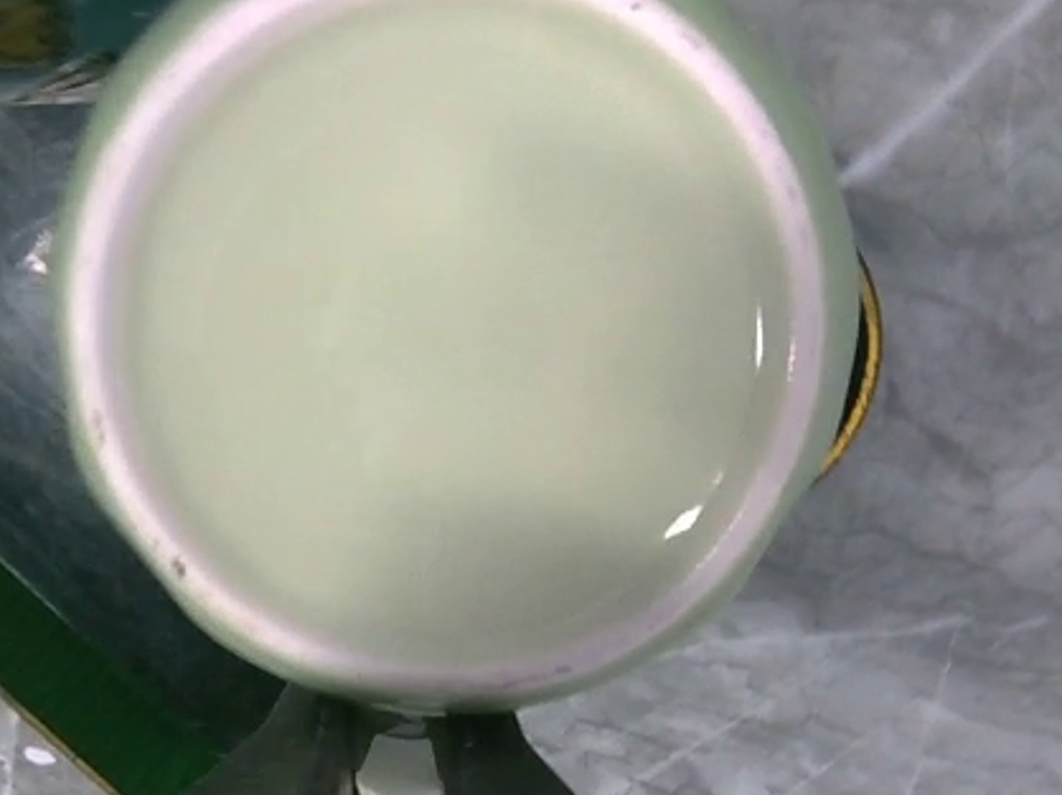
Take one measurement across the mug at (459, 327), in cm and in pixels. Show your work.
Physical size ≈ 8.0 cm
Edges: (62, 327), (857, 327)
Apparent size = 857 - 62 = 795 px
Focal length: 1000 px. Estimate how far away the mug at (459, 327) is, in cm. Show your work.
Distance = focal length × physical size / apparent size = 1000 × 8.0 / 795 = 10.1 cm
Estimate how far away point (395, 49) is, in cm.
9.1
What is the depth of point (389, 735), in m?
0.127
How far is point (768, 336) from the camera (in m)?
0.098
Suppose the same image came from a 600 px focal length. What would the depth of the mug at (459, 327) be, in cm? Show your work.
Distance = focal length × physical size / apparent size = 600 × 8.0 / 795 = 6.0 cm
